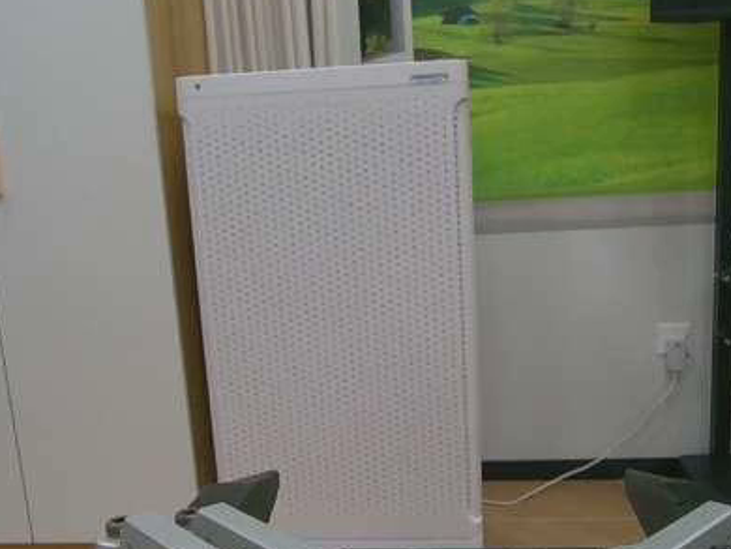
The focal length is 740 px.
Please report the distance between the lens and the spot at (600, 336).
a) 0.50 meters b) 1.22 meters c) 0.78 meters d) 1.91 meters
d
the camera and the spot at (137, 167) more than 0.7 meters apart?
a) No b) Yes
b
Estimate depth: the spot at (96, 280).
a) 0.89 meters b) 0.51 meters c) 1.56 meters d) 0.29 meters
c
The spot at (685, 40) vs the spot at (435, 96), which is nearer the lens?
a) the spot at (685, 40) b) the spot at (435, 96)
b
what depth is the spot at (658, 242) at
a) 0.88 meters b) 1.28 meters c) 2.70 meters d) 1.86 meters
d
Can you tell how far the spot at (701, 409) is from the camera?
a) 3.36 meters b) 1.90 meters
b
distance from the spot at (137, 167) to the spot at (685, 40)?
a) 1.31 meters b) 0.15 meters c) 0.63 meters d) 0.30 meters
a
